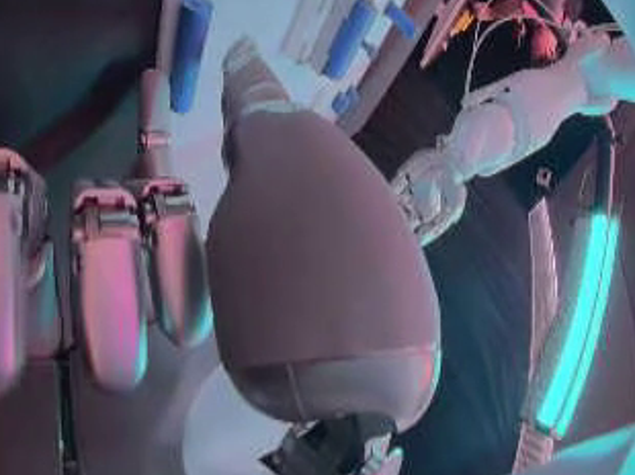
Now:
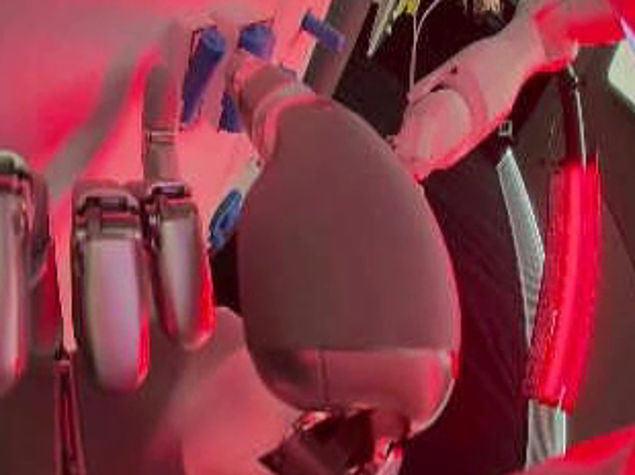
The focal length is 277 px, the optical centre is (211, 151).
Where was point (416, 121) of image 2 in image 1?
[466, 127]
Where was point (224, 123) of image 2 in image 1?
[327, 68]
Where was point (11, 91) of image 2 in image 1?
out of view
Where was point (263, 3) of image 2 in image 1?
out of view
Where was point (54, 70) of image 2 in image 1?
out of view
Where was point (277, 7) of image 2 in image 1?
out of view
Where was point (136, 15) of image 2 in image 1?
out of view
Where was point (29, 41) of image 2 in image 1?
out of view
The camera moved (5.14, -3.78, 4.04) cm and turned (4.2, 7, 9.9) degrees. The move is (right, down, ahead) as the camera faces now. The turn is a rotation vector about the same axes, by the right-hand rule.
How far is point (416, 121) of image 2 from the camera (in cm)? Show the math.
Same point in image 1: (466, 127)
Lens distortion: too large to triangulate
Depth ≈ 33.2 cm
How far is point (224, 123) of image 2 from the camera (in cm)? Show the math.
Same point in image 1: (327, 68)
Lens distortion: too large to triangulate
Depth ≈ 19.1 cm
